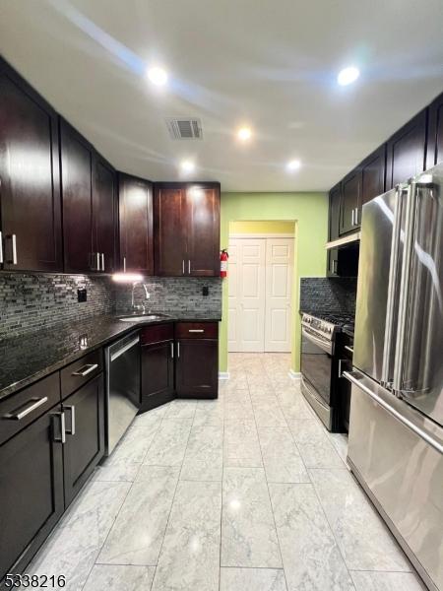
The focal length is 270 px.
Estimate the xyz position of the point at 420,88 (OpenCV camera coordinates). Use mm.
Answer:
(1115, -1159, 1485)

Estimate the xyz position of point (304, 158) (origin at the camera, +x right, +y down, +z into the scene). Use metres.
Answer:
(0.76, -1.25, 2.41)

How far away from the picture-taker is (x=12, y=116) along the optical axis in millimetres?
1404

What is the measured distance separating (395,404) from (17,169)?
238 cm

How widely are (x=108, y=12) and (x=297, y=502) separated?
265 cm

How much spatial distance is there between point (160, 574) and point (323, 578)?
0.74 metres

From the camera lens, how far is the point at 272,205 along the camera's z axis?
346 centimetres

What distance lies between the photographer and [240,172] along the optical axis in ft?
9.09

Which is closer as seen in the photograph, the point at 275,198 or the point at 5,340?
the point at 5,340

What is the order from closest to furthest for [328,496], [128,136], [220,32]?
[220,32] → [328,496] → [128,136]

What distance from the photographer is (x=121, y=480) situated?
1787mm

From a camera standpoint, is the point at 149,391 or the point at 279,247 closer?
the point at 149,391

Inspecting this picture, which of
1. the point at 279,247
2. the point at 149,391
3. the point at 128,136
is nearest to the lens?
the point at 128,136

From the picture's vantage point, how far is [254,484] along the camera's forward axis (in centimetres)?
177

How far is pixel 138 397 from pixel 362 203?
282 cm

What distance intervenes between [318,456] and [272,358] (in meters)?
2.64

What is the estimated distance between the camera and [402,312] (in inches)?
51.1

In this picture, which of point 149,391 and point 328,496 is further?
point 149,391

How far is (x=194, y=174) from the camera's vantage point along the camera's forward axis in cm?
287

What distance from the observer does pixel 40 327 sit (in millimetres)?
2084

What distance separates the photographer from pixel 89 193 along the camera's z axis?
7.44 feet

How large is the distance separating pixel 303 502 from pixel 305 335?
170cm

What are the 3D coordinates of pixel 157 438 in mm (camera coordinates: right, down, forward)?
(-550, 1221, 2264)
